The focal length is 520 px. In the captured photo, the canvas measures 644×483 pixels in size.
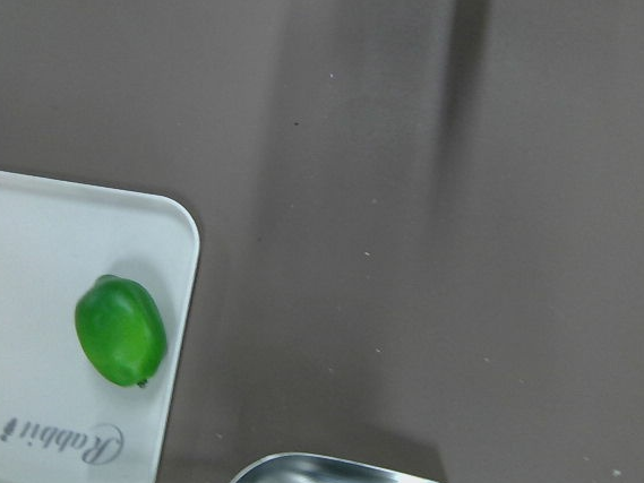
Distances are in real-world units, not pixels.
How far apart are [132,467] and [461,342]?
9.14 inches

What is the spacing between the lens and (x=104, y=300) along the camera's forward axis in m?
0.319

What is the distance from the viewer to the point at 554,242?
13.71 inches

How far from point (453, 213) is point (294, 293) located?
12.1 centimetres

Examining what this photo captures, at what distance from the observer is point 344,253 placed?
358 mm

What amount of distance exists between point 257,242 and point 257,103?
0.334 ft

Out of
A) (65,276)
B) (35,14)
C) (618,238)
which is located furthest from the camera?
(35,14)

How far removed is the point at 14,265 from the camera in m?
0.373

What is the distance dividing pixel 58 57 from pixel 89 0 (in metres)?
0.051

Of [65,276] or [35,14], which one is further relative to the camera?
[35,14]

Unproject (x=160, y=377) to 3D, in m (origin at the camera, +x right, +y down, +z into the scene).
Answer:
(-0.109, 0.092, 0.353)

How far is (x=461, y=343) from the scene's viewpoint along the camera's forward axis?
1.131ft

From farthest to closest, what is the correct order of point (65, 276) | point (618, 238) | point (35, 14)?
point (35, 14), point (65, 276), point (618, 238)

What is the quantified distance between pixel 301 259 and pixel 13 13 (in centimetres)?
30.2

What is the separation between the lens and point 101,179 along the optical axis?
0.379 metres

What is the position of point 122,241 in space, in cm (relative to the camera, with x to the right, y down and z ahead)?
(-14.1, 0.0, 36.9)

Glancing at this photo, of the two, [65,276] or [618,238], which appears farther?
[65,276]

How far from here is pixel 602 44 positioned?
0.362 meters

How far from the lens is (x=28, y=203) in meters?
0.379

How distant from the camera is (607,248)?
34.5 centimetres

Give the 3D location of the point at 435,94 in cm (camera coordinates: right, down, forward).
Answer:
(7.9, -10.3, 36.7)

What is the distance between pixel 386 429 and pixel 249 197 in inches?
7.12
